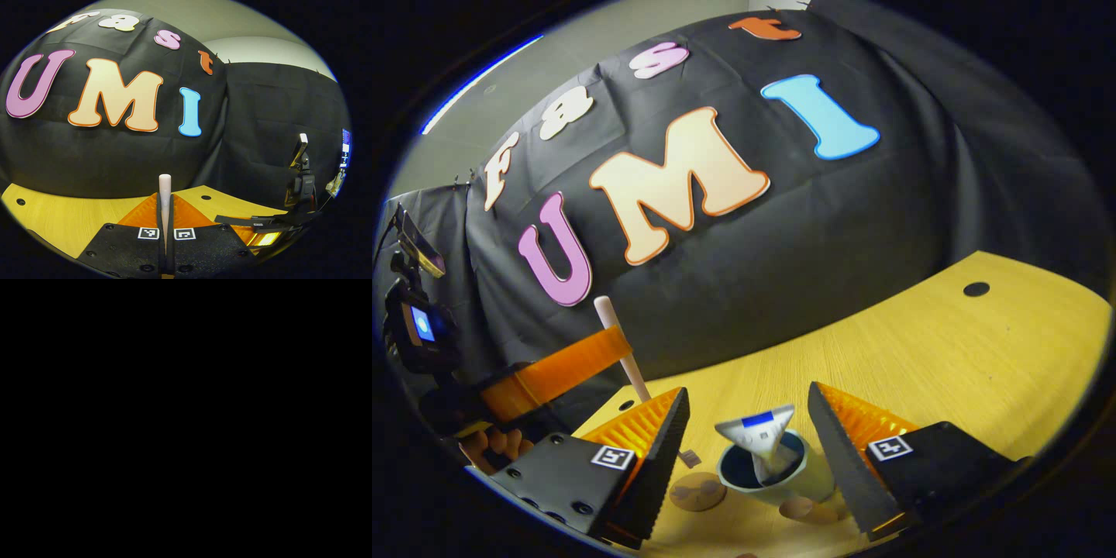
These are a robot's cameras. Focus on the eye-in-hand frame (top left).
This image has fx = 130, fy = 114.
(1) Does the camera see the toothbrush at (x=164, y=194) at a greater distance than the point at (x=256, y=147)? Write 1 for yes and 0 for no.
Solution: 0
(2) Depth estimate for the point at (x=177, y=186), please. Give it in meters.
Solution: approx. 0.615 meters
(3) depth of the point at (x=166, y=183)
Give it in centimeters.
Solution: approx. 12.3 centimeters
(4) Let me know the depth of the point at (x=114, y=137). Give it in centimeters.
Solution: approx. 38.1 centimeters
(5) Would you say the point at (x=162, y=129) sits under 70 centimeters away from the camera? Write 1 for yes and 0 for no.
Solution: 1
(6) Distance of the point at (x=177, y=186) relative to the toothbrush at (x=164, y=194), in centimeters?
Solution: approx. 54.1 centimeters
